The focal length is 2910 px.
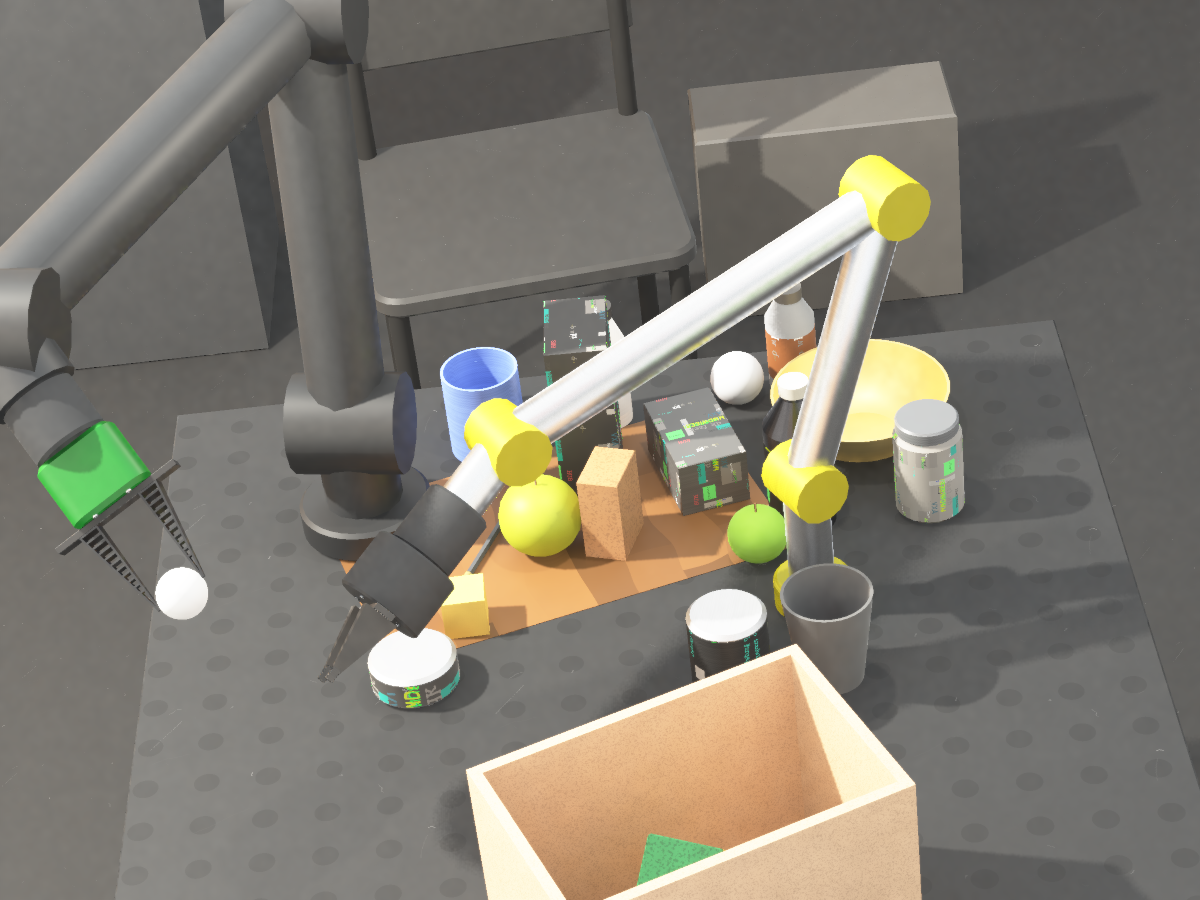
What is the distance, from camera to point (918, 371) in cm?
303.7

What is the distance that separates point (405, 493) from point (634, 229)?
1040mm

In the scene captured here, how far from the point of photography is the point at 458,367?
3058mm

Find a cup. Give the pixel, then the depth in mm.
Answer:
[830,620], 2634 mm

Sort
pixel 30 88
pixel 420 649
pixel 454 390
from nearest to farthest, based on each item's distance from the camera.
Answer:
pixel 420 649 → pixel 454 390 → pixel 30 88

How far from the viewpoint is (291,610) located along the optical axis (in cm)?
288.6

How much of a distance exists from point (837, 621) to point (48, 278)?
76.8cm

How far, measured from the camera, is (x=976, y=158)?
4.868 m

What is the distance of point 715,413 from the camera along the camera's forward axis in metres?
2.978

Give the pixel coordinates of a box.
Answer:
(696, 451)

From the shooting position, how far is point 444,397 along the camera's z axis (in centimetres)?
303.0

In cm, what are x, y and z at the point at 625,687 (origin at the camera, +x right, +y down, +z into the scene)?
(2.4, 22.4, 273.9)

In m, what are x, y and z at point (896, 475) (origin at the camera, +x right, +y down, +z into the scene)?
(0.294, 0.025, 2.882)

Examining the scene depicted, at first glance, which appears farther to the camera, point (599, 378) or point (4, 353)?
point (599, 378)

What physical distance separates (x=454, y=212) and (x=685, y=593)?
127.8cm

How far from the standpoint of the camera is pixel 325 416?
2.868 metres

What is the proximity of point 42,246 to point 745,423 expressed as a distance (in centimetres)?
89.3

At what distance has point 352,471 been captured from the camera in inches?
114.22

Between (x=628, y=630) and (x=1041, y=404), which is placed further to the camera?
(x=1041, y=404)
